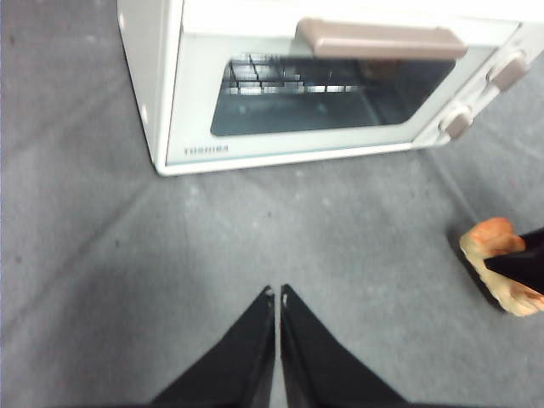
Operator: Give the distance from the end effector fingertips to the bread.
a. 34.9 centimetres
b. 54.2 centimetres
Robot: a.
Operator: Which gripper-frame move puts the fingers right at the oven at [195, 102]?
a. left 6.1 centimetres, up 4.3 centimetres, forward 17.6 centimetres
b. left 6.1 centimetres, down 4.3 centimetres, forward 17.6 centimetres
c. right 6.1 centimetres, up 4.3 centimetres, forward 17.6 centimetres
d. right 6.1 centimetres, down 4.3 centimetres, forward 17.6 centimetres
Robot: a.
